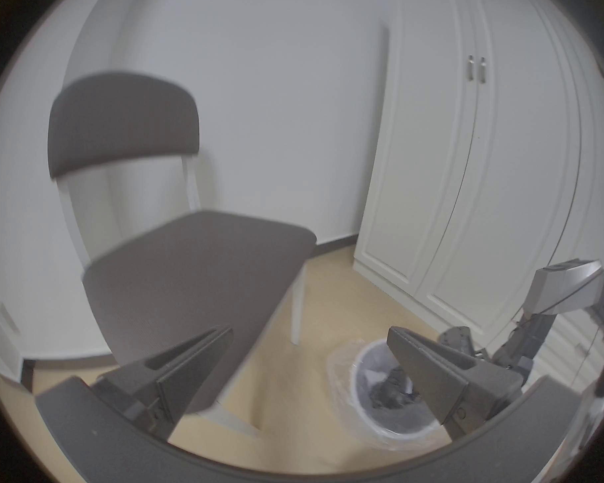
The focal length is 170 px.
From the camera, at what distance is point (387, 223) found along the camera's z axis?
0.739m

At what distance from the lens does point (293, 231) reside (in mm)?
365

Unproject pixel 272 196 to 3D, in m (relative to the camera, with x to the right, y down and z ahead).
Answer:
(-0.135, -0.202, 0.754)

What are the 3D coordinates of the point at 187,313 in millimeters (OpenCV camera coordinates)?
(-129, 79, 161)

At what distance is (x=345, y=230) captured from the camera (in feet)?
3.752

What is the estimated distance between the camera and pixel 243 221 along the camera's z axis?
39.3 cm

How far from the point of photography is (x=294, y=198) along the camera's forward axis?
32.30 inches

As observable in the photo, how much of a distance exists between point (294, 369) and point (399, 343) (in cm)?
55.3

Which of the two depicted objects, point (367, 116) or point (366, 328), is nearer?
point (366, 328)

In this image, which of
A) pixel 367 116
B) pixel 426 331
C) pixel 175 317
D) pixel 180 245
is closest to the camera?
pixel 175 317

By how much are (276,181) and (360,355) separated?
2.309ft

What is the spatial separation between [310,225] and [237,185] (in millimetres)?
451

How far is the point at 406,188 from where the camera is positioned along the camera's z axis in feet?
2.055

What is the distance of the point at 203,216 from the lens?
40.9cm

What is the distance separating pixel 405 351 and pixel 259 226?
1.148 feet

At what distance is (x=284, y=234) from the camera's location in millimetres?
350

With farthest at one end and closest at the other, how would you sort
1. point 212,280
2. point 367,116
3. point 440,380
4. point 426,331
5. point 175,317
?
1. point 367,116
2. point 426,331
3. point 212,280
4. point 175,317
5. point 440,380

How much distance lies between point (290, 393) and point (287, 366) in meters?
0.090

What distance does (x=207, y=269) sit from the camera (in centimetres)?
23.1

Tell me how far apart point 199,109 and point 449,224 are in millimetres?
977

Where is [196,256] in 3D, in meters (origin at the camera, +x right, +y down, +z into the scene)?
(-0.174, 0.025, 0.255)

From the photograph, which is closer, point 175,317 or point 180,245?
point 175,317
